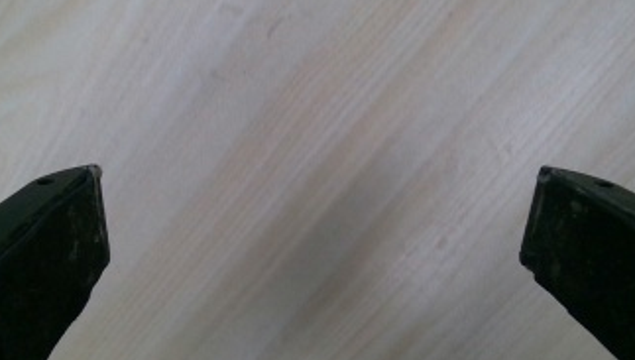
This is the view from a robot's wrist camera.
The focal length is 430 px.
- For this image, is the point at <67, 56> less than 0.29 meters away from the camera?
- yes
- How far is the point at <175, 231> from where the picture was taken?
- 0.158 meters
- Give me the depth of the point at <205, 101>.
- 0.157 meters
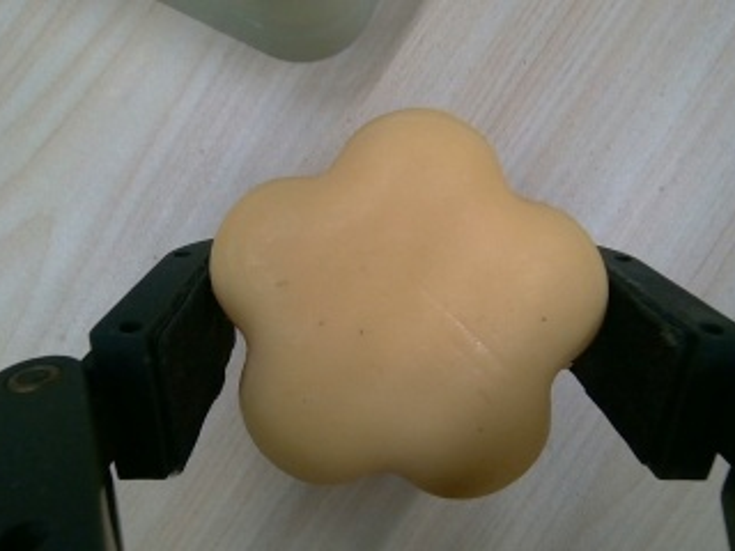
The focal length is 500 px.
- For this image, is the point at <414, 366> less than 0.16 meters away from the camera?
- yes
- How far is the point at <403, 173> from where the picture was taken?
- 0.077 meters
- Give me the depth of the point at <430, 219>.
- 0.076 meters
